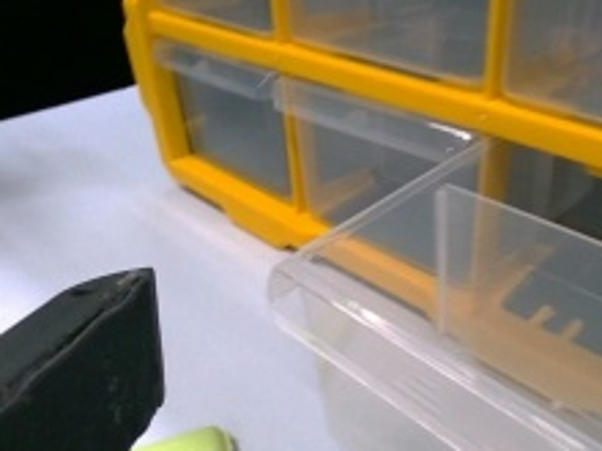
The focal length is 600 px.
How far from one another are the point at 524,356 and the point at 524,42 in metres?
0.11

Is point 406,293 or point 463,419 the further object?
point 406,293

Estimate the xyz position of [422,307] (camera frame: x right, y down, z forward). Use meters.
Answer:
(0.048, 0.033, 0.231)

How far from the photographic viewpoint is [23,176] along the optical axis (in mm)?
481

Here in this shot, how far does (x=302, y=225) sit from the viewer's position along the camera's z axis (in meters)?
0.34

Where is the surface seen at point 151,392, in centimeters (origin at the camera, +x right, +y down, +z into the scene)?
(-2.2, 2.5, 9.1)

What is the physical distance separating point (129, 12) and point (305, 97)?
157 millimetres

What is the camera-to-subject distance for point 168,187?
17.42 inches

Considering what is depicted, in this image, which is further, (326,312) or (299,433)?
(299,433)

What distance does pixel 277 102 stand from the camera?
11.83 inches

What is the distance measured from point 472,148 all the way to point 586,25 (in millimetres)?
58

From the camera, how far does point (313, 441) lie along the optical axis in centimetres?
23.7

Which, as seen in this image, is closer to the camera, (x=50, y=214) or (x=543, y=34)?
(x=543, y=34)

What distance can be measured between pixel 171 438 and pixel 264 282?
0.367 ft

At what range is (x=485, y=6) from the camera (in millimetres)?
204

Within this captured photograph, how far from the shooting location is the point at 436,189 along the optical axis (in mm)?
206

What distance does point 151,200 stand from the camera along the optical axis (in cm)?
42.8
